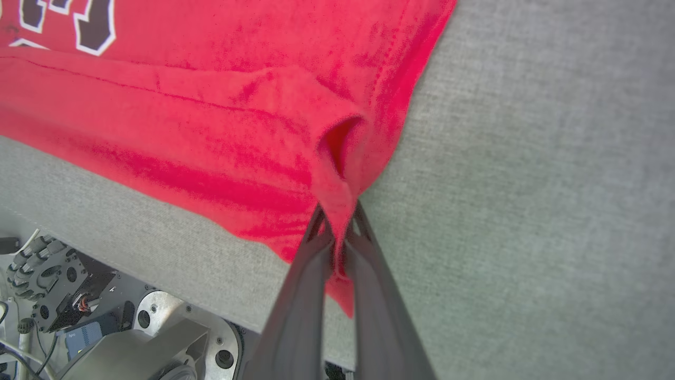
The photo places point x=267, y=171 at a depth of 4.3 in.
The range from the camera to point x=52, y=114 is 5.2 in.
The segment joining point x=502, y=230 and point x=57, y=28 has a length of 9.1 in.
